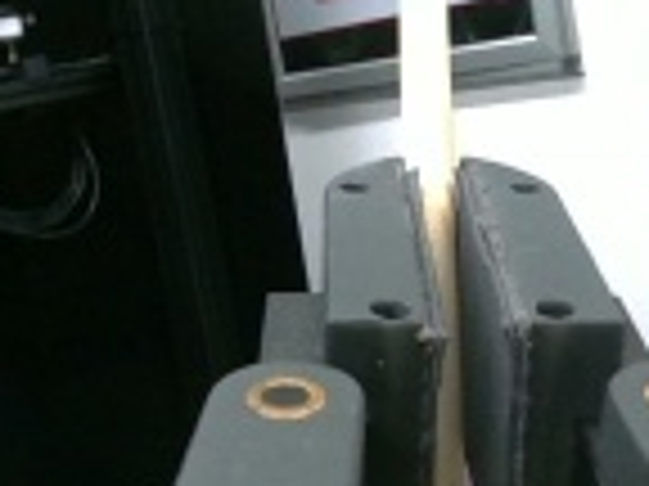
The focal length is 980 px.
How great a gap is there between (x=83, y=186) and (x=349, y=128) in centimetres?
47.3

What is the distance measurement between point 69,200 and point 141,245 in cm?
16.6

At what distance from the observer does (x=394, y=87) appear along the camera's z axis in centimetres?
166.4

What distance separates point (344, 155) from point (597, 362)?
170.2cm

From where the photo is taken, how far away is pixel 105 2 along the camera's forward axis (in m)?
1.64

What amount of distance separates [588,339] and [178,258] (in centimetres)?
167.6

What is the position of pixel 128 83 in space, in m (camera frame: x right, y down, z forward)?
(-0.335, -0.276, 1.669)

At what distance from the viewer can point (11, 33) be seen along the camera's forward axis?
1.51 meters

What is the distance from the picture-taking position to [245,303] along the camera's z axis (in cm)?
180.4

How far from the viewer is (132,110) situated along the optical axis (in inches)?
66.23

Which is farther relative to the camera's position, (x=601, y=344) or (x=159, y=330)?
(x=159, y=330)

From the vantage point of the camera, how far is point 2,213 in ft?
5.07

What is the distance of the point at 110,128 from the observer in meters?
1.68

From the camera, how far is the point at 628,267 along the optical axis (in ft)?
4.91

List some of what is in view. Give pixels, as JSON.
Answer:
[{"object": "thin wooden chopstick", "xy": [425, 47]}]

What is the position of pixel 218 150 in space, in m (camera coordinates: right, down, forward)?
(-0.187, -0.166, 1.740)

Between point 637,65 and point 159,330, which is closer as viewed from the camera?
point 637,65

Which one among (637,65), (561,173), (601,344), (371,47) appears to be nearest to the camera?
(601,344)
